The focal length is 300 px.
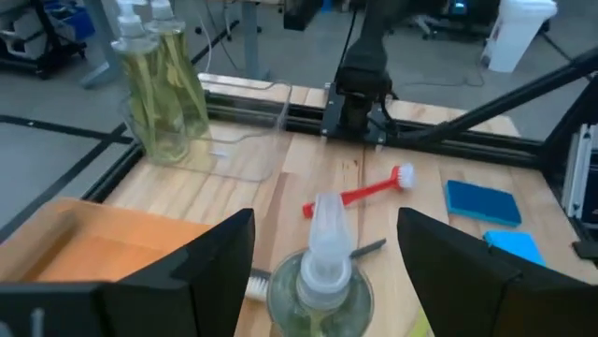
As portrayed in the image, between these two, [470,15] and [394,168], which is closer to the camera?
[394,168]

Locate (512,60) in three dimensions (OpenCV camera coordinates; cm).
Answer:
(201.6, -105.7, 285.7)

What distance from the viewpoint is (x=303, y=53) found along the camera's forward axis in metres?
2.908

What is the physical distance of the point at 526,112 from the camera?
2421 millimetres

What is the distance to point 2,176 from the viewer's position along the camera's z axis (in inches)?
62.65

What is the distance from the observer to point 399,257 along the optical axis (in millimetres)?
415

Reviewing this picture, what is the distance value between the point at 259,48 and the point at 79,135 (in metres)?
1.736

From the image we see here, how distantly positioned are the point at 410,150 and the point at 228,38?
2.949 metres

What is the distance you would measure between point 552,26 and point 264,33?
377.3cm

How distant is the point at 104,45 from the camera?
7.893ft

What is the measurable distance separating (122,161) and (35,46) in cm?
255.6

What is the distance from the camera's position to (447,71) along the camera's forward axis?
2.881m

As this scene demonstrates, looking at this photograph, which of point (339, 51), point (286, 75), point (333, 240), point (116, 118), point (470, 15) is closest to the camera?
point (333, 240)

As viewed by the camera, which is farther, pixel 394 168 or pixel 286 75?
pixel 286 75

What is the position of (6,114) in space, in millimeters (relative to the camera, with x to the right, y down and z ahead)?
(-1940, -370, 1968)

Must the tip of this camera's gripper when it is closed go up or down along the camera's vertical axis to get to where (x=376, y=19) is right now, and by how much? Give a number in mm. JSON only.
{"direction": "up", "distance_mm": 258}

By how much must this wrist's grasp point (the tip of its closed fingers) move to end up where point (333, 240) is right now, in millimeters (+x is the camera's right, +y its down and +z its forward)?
(4, 11, 25)

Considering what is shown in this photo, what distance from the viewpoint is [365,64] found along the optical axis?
49.2 cm

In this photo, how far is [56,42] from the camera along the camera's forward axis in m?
2.348

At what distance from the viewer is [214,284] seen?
69 mm

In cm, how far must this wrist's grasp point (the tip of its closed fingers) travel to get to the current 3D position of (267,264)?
31.1

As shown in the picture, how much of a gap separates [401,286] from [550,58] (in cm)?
406.3

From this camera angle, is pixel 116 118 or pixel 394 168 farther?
pixel 116 118

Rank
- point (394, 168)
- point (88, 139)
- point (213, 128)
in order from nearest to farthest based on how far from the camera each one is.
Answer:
point (394, 168) < point (213, 128) < point (88, 139)

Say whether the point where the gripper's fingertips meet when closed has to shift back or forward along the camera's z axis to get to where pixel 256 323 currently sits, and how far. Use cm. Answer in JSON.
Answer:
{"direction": "forward", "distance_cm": 23.4}

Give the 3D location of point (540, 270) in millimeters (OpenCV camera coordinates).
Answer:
(50, 21, 63)

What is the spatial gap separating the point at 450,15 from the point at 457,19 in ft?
0.285
